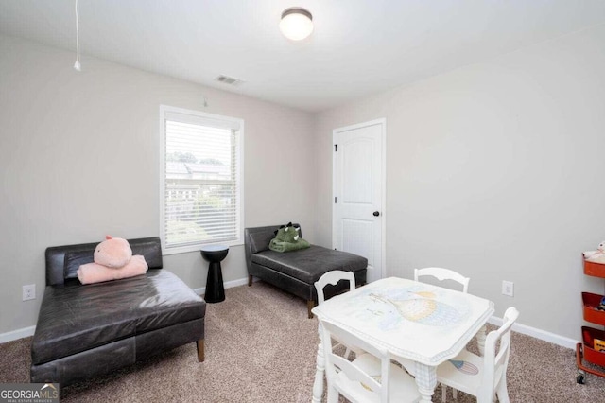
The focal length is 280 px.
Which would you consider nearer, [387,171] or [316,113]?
[387,171]

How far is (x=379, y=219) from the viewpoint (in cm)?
365

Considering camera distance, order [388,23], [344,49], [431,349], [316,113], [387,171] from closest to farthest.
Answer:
[431,349] < [388,23] < [344,49] < [387,171] < [316,113]

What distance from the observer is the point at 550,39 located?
2.32m

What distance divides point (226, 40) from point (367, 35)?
1.18 m

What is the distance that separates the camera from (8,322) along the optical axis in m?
2.39

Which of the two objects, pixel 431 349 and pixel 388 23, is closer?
pixel 431 349

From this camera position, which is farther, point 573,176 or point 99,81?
point 99,81

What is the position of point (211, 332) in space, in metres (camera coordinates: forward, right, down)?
(2.51, -0.81, 1.17)

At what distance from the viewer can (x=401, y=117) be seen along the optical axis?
3385 millimetres

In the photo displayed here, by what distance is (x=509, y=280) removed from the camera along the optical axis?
8.50 feet

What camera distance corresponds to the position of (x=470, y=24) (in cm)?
214

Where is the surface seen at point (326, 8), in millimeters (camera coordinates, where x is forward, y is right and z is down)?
(1967, 169, -1353)

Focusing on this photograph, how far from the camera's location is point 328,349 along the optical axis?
1.29 meters

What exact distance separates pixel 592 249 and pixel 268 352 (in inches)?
104

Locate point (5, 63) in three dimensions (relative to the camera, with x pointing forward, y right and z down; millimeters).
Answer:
(2332, -2467, -1141)

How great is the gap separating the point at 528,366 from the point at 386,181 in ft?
7.17

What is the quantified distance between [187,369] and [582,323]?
3.07m

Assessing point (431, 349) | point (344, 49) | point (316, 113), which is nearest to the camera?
point (431, 349)

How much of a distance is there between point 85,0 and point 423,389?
3.00m

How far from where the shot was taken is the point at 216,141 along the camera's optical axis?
11.8 ft

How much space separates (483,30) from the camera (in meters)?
2.22

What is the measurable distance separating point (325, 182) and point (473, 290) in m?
2.41
